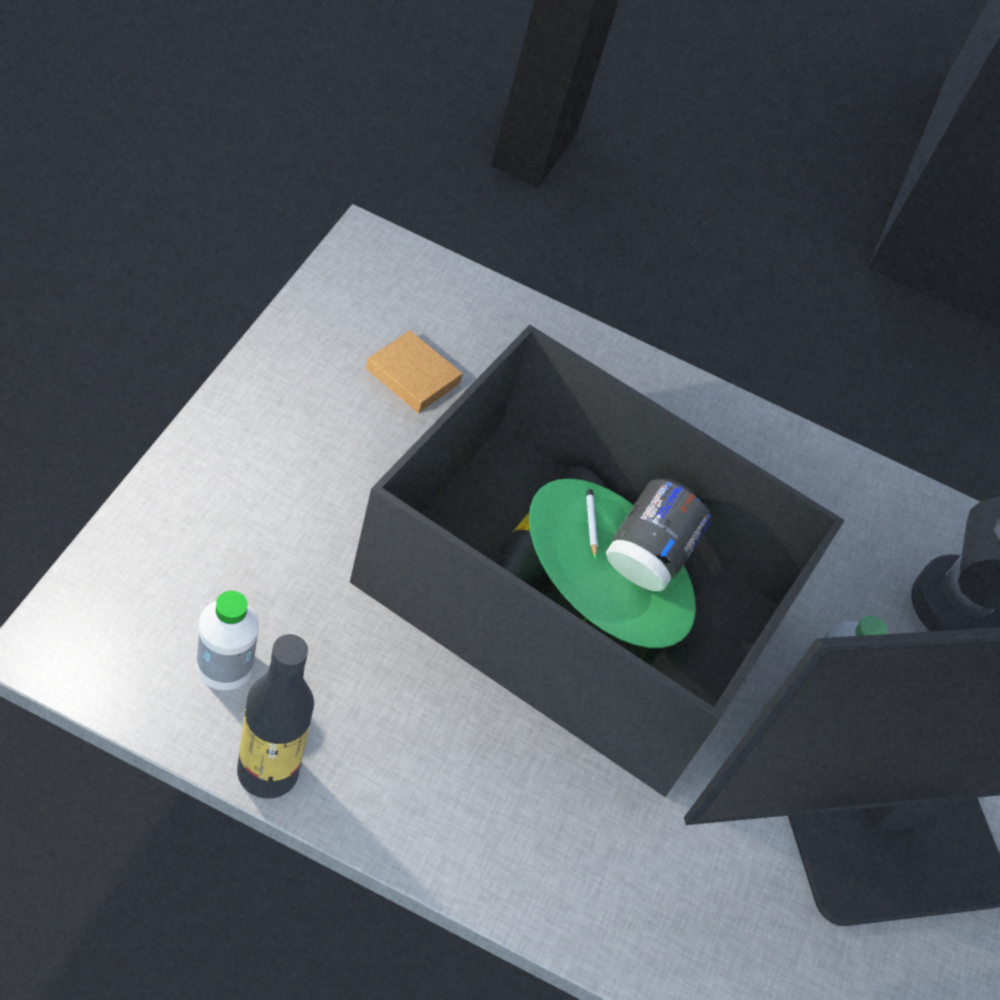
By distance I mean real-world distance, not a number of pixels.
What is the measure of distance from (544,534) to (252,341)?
0.45 metres

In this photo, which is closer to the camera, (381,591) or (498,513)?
(381,591)

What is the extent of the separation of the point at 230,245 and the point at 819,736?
76.21 inches

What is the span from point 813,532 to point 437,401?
0.47 meters

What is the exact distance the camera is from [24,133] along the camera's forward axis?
2.90 m

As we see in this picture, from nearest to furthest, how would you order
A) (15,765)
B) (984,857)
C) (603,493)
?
(984,857), (603,493), (15,765)

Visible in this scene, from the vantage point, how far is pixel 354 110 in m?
3.16

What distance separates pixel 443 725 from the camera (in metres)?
1.46

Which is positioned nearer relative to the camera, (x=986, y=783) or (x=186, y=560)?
(x=986, y=783)

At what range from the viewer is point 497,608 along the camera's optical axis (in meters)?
1.42

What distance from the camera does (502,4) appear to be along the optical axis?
3510 mm

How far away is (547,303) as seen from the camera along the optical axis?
1.85 metres

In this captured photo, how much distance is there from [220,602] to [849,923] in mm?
689

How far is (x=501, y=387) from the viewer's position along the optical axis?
1604 millimetres

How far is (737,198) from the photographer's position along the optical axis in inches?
128.21

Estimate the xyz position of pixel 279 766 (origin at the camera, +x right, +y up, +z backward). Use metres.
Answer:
(-0.203, -0.245, -1.323)

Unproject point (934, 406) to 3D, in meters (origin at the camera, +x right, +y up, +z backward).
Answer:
(0.901, 0.194, -2.988)

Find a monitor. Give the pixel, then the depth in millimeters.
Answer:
[885, 753], 1284 millimeters

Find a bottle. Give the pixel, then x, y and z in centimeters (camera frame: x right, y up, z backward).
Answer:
(276, 722), at (-19.6, -19.5, -126.1)
